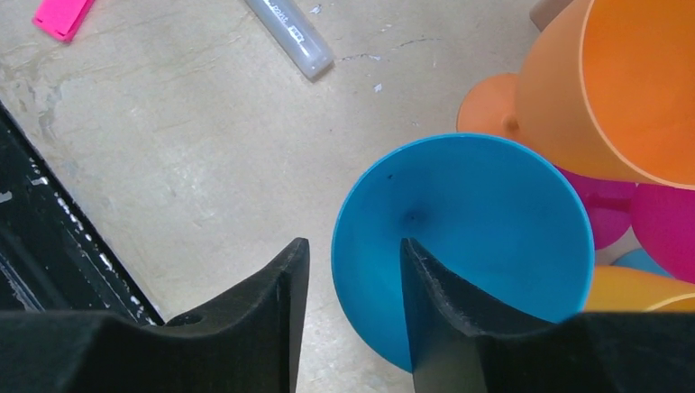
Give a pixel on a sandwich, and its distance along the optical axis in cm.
There isn't a sandwich in this view.

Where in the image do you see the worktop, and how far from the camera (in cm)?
(195, 144), 28.9 centimetres

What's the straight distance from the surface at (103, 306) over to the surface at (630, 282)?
32.9 centimetres

